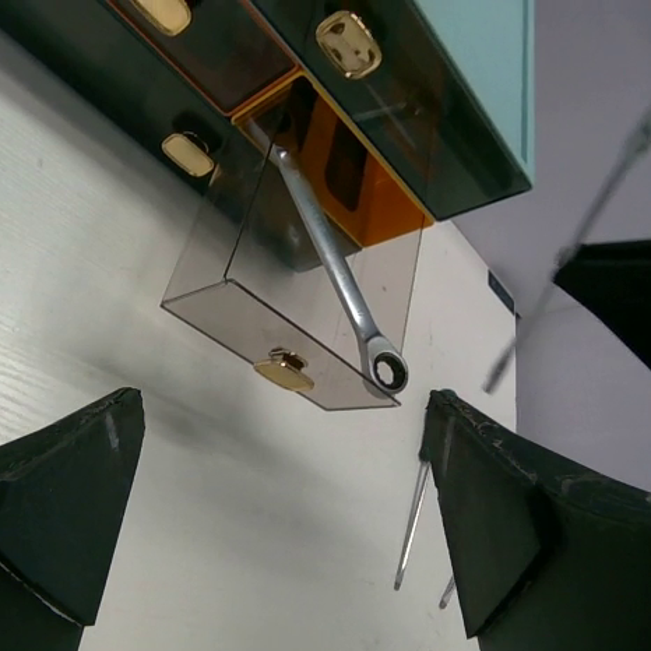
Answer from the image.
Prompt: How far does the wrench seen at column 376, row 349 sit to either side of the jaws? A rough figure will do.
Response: For the wrench seen at column 376, row 349: 5 centimetres right.

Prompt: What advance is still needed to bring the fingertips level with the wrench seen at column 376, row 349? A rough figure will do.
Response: Looks like 14 centimetres.

